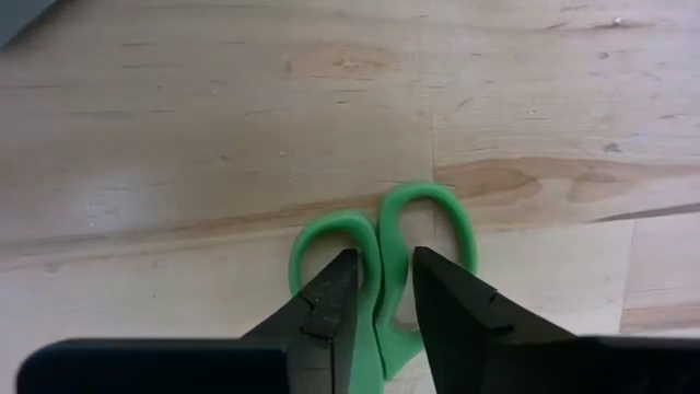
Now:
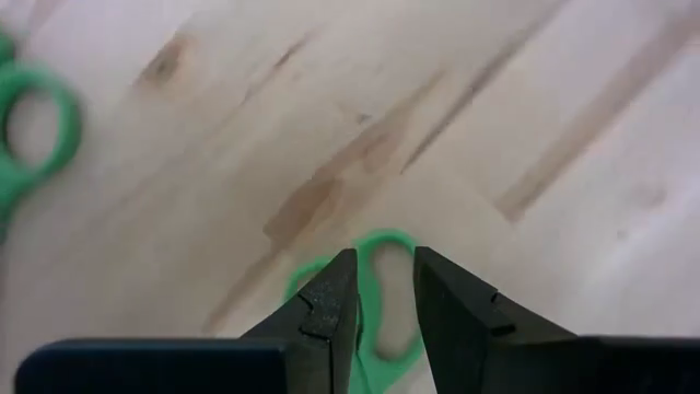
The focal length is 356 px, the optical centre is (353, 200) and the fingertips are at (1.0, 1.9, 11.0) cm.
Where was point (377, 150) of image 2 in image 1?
[595, 185]
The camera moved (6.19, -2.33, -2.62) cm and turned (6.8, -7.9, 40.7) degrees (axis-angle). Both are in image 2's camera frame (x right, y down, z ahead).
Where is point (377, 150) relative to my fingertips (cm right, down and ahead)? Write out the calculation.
Same point in image 1: (595, 185)
Lens distortion: small
Without the rotation = (595, 185) rotated by (-6.8, 7.9, -40.7) degrees = (601, 41)
Parallax in x = 601 - 377 = 224 px
Pixels from centre = 601 - 353 = 248 px
Depth = (focal length * move right - pixels from centre * move ahead) / parallax = (356 * 6.19 - 248 * (-2.62)) / 224 = (2203.64 - (-649.76)) / 224 = 2853.4 / 224 = 12.7 cm
Right of the camera = (x - centre x) * depth / focal length = (377 - 353) * 12.7 / 356 = 0.9 cm
Down from the camera = (y - centre y) * depth / focal length = (150 - 200) * 12.7 / 356 = -1.8 cm
From the fingertips = (right, down, depth) - fingertips = (0.9, -1.8, 12.7) - (1.0, 1.9, 11.0) = (-0.1, -3.7, 1.7) cm
Between the fingers? no
